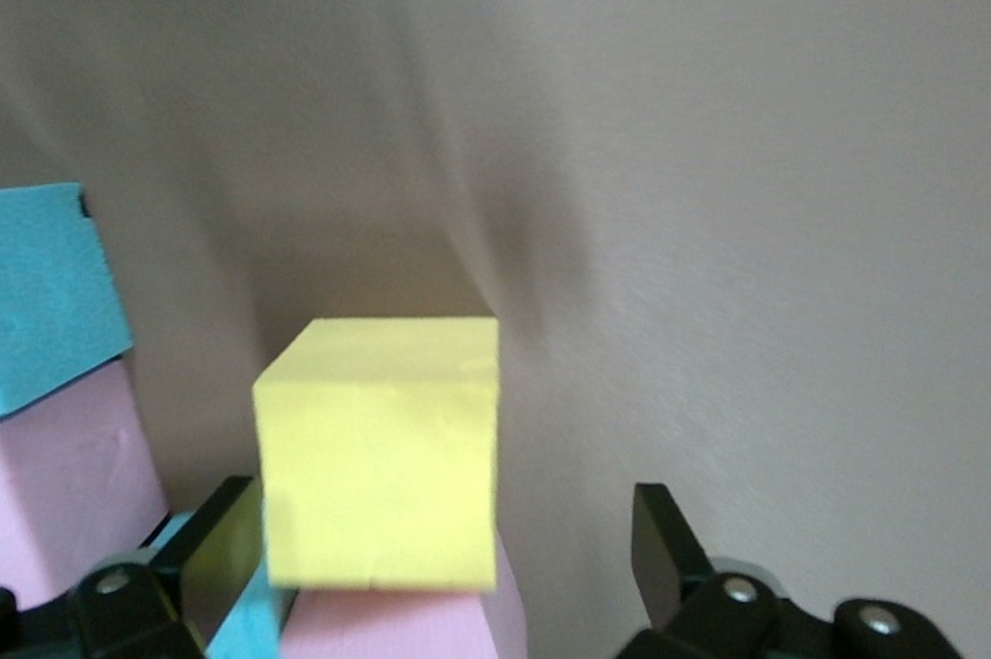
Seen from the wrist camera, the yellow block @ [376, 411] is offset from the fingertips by 1.6cm to the left.
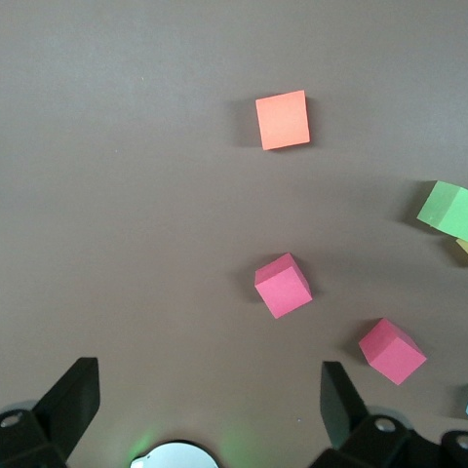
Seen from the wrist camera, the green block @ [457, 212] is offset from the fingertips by 29.9cm to the right.
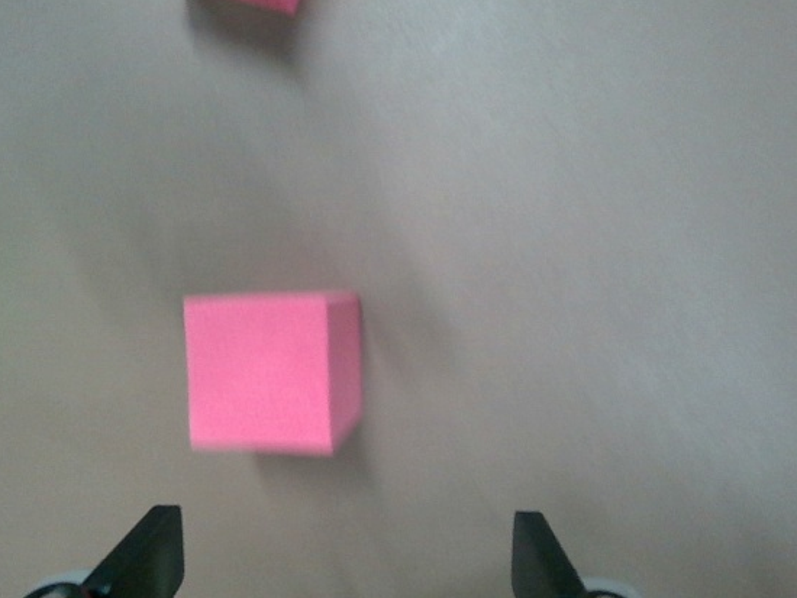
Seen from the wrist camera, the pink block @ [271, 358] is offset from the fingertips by 3.3cm to the left.
